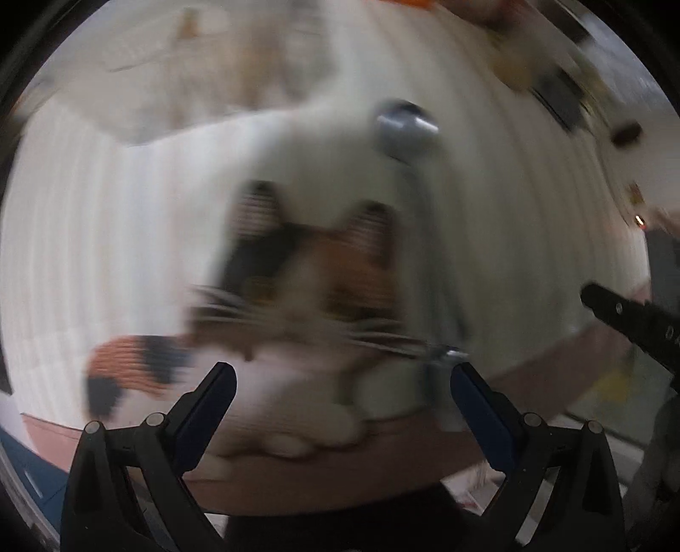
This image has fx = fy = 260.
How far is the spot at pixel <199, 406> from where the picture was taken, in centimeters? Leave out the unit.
7.3
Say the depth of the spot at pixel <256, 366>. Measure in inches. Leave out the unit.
4.6
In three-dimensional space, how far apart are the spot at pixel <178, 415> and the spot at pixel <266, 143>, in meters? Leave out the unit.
0.129
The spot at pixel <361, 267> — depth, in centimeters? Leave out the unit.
12.3
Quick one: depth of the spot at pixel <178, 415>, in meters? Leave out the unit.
0.064
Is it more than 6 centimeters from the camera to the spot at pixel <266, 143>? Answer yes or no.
yes
